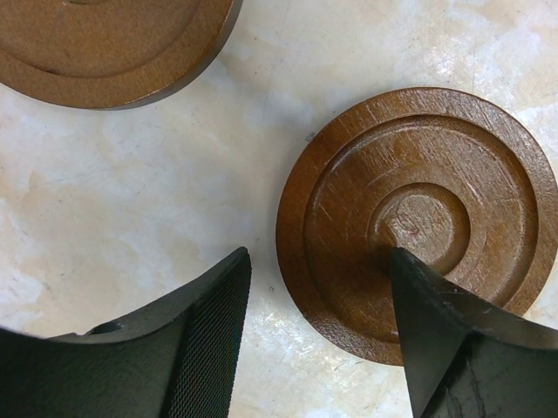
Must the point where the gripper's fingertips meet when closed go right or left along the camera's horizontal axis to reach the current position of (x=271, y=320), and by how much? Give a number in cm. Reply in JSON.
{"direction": "left", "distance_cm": 1.9}

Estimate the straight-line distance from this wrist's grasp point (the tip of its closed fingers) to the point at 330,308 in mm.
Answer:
21

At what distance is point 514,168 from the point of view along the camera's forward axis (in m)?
0.133

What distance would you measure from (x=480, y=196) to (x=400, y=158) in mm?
35

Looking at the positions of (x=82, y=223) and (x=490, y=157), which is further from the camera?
(x=82, y=223)

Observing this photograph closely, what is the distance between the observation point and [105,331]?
0.075 metres

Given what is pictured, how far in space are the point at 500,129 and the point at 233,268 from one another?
0.108 metres

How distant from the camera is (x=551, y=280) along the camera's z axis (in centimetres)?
14.8

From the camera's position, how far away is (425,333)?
0.322ft

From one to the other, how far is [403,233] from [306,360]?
7.0 cm

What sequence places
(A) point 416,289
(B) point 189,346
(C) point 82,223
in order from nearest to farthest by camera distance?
(B) point 189,346 → (A) point 416,289 → (C) point 82,223

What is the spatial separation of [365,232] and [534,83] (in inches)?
3.43

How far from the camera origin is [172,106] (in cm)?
14.7

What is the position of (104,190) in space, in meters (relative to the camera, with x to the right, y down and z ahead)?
(-0.068, -0.007, 0.155)

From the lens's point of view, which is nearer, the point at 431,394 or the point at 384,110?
the point at 431,394

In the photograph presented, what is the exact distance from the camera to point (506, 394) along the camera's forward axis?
56mm

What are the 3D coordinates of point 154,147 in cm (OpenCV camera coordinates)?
(-4.7, -2.4, 15.0)

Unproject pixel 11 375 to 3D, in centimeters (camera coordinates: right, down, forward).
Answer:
(-2.7, 1.7, 4.1)

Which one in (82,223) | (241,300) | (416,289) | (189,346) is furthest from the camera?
(82,223)

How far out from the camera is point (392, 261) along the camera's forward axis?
14.0 cm

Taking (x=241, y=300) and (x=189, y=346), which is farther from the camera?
(x=241, y=300)

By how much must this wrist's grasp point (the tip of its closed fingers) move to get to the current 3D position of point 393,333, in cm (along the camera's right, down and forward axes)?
(3.0, 3.2, 0.1)

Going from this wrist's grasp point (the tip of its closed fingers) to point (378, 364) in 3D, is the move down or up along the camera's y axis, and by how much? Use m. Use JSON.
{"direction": "down", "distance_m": 0.049}

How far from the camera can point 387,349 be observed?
0.496 feet

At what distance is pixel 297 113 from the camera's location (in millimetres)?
143

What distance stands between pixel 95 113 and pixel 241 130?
2.16 inches
